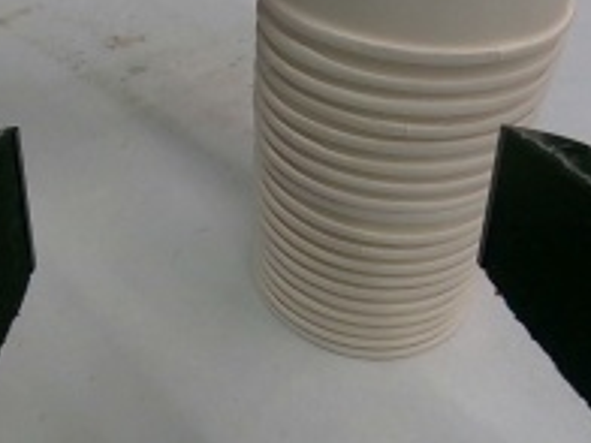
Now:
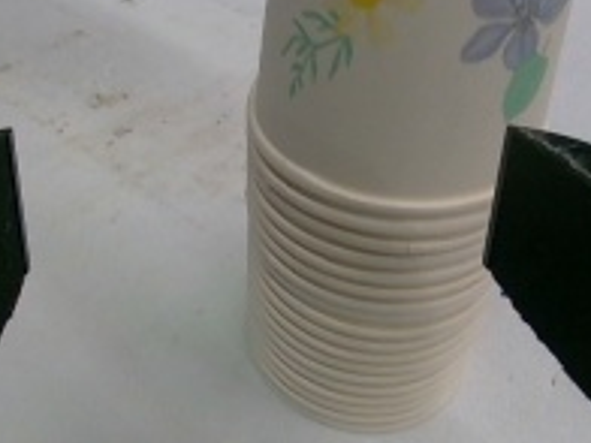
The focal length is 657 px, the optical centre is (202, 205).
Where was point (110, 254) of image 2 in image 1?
[118, 176]
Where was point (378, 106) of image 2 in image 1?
out of view
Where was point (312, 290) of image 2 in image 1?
[313, 175]
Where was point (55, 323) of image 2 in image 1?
[61, 235]
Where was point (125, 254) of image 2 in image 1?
[133, 176]
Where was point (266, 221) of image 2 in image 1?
[271, 105]
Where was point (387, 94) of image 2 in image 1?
out of view
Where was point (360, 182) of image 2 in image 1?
[363, 44]
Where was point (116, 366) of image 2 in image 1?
[118, 274]
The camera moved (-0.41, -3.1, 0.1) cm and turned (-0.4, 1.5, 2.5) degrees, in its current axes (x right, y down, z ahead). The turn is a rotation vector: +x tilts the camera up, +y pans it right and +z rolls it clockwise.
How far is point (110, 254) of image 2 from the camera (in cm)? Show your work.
Same point in image 1: (118, 176)
Lens distortion: small
With the camera's turn undone = (118, 176) rotated by (0.4, -1.5, -2.5) degrees = (99, 175)
Parallax in y = 175 − 254 = -79 px
Pixels from centre = 175 − 205 = -30 px
Depth = (focal length × move down − pixels from centre × move ahead) ÷ parallax = (657 × (-3.1) − (-30) × 0.1) ÷ (-79) = (-2036.7 − (-3)) ÷ (-79) = -2033.7 ÷ (-79) = 25.7 cm
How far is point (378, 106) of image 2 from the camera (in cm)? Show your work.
Same point in image 1: out of view, so can't triangulate
Depth ≈ 12.5 cm
